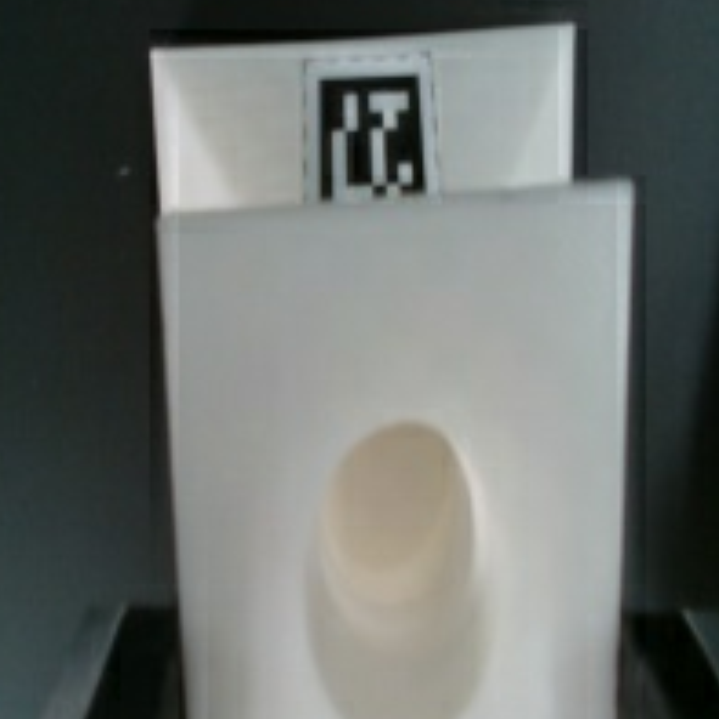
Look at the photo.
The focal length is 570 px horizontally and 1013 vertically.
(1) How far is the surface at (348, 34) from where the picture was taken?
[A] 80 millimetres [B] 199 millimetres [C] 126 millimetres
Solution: C
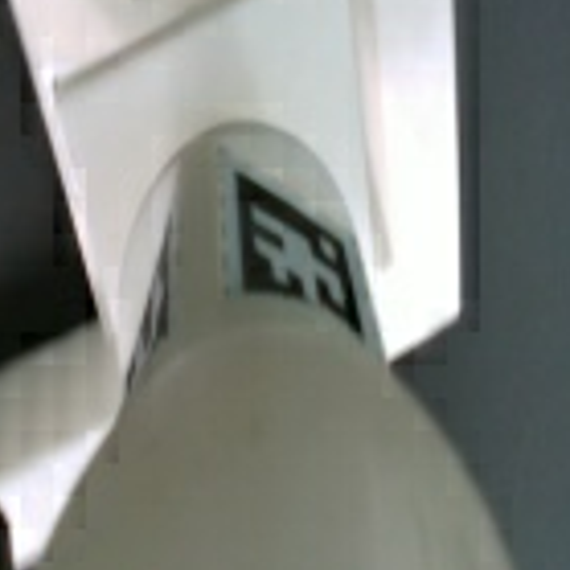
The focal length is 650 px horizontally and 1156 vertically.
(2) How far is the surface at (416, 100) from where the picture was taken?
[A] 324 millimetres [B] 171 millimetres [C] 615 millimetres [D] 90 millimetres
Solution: B
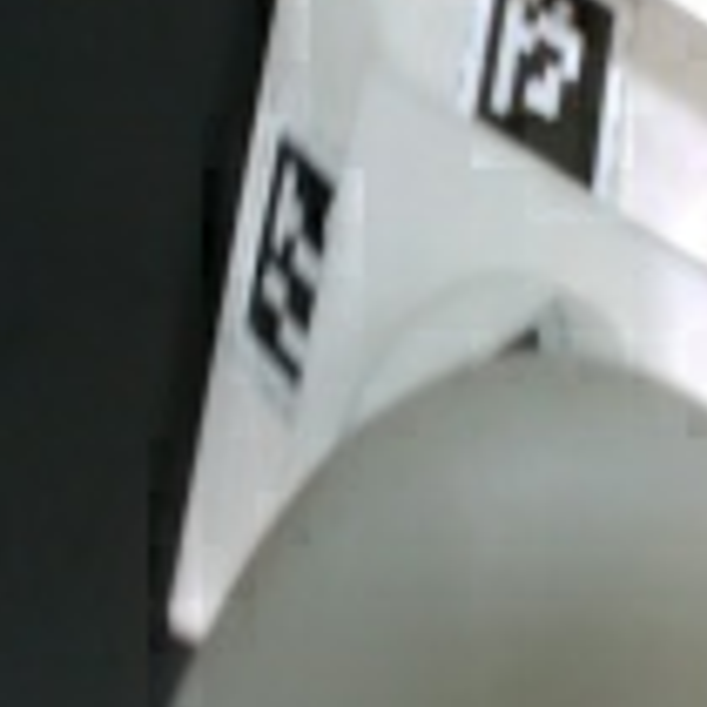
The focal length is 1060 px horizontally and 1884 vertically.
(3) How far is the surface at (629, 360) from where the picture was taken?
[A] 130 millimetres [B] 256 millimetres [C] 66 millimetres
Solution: A
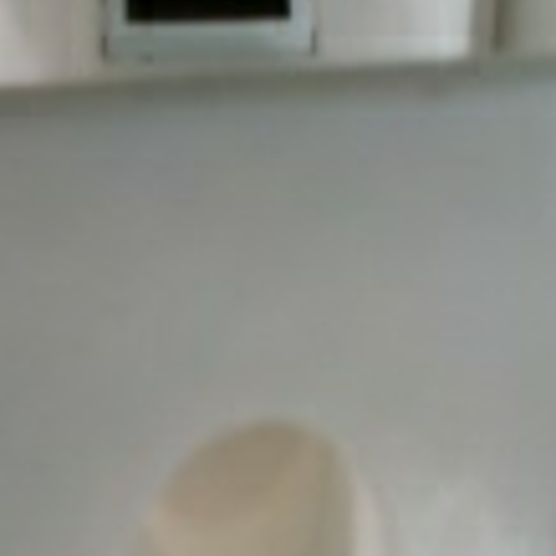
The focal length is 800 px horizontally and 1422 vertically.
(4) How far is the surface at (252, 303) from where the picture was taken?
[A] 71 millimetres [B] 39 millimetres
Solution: A
